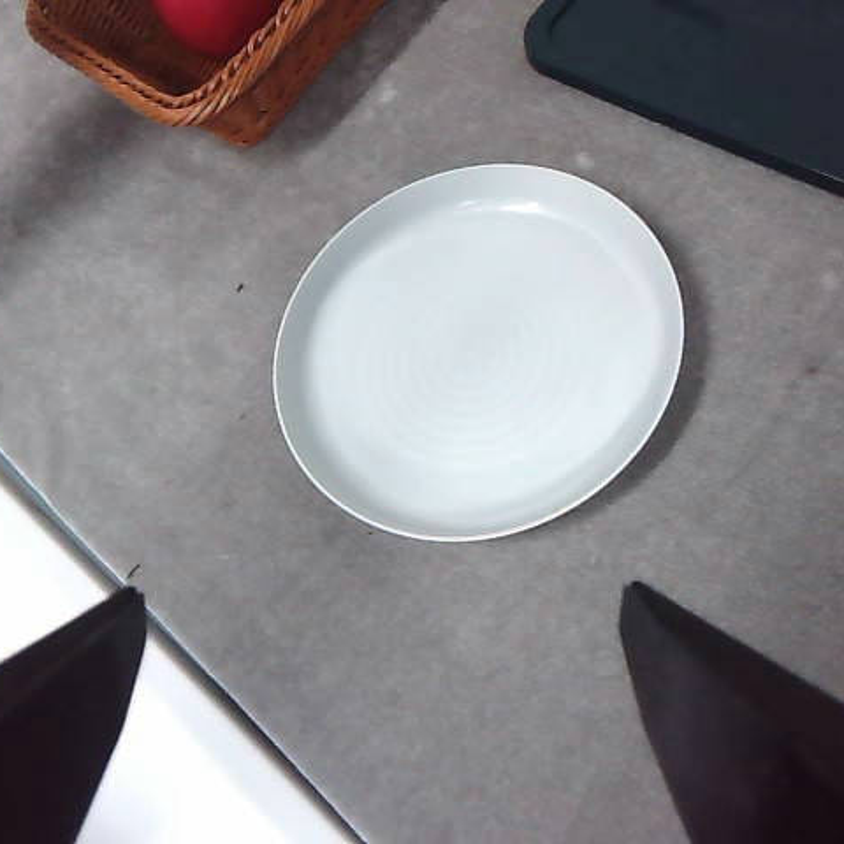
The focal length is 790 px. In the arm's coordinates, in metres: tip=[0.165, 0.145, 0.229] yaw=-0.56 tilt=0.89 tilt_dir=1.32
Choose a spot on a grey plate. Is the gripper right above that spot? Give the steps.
Grey plate: pixel (480, 350)
Where the gripper would land: (577, 730)
Offset right in the picture ≈ -0.024 m
Offset up in the picture ≈ 0.163 m
Picture right, in the arm's axes = (cos(yaw), sin(yaw)) = (cos(-0.56), sin(-0.56)) = (0.847, -0.531)
Picture up, in the arm's axes = (-sin(yaw), cos(yaw)) = (0.531, 0.847)
Move = offset right × picture right + offset up × picture up = -0.024 × (0.847, -0.531) + 0.163 × (0.531, 0.847) = (0.066, 0.151) m
New position = tip + move = (0.165, 0.145) + (0.066, 0.151) = (0.231, 0.296) m
Length of the move = √(0.066² + 0.151²) = 0.165 m
Lined up (within 0.02 m)? 0.165 ≥ 0.02, so no
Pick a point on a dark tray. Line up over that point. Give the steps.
Dark tray: pixel (756, 80)
Where the gripper would land: (577, 730)
Offset right in the picture ≈ 0.112 m
Offset up in the picture ≈ 0.277 m
Picture right, in the arm's axes = (cos(yaw), sin(yaw)) = (cos(-0.56), sin(-0.56)) = (0.847, -0.531)
Picture up, in the arm's axes = (-sin(yaw), cos(yaw)) = (0.531, 0.847)
Move = offset right × picture right + offset up × picture up = 0.112 × (0.847, -0.531) + 0.277 × (0.531, 0.847) = (0.242, 0.175) m
New position = tip + move = (0.165, 0.145) + (0.242, 0.175) = (0.407, 0.320) m
Length of the move = √(0.242² + 0.175²) = 0.299 m
Lined up to begin with (within 0.02 m)? 0.299 ≥ 0.02, so no
